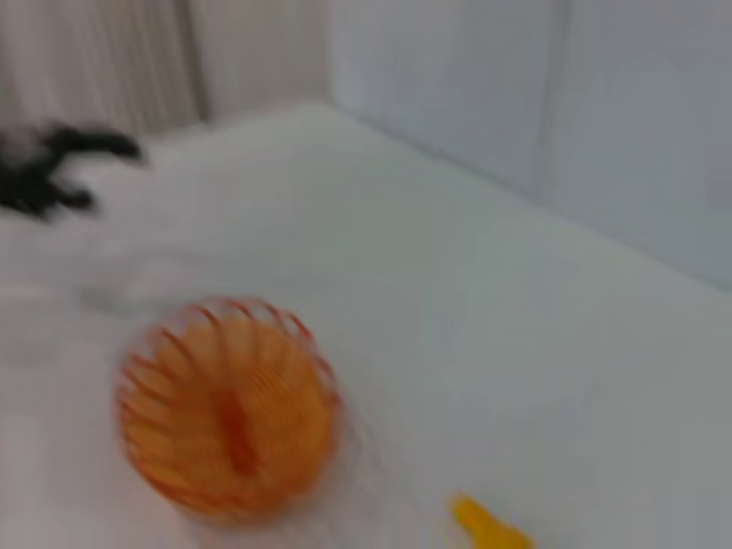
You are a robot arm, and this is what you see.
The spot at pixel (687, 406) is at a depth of 0.45 m.
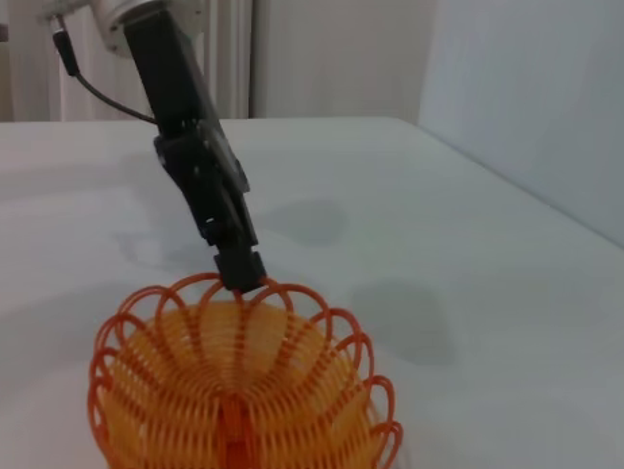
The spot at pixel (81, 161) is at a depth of 0.72 m.
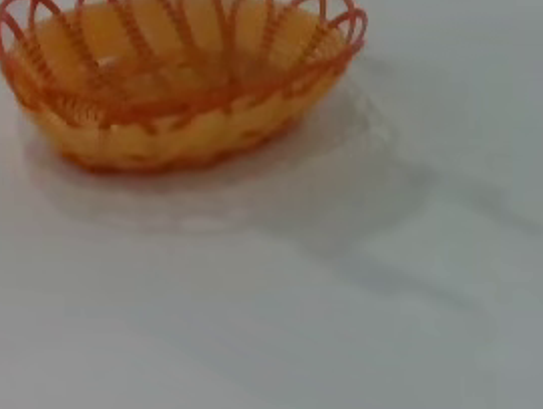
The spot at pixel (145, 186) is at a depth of 0.49 m.
